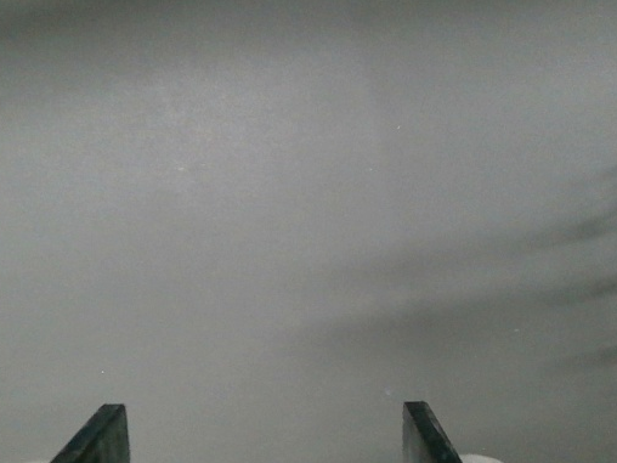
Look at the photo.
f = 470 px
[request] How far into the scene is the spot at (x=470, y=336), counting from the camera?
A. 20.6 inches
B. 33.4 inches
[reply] A
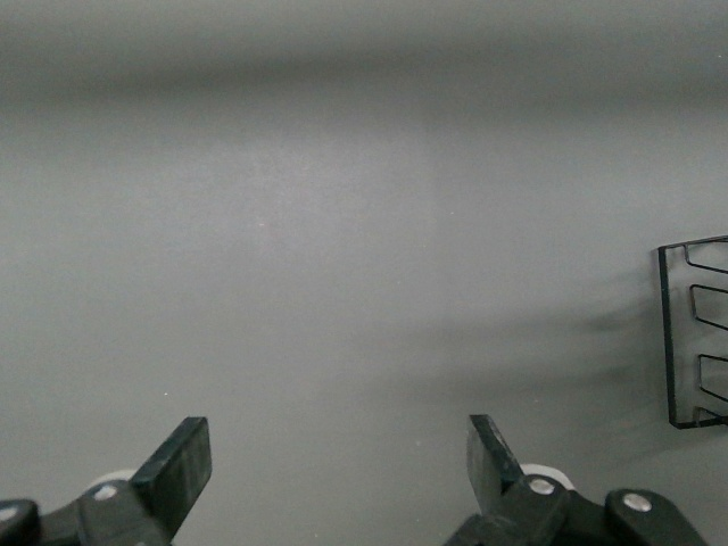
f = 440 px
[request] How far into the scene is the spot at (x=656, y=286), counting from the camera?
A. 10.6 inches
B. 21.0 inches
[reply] B
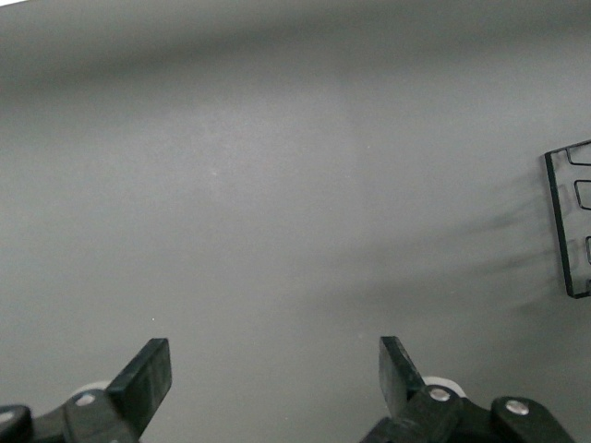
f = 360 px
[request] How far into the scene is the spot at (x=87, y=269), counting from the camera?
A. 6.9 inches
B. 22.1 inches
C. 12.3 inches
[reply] B
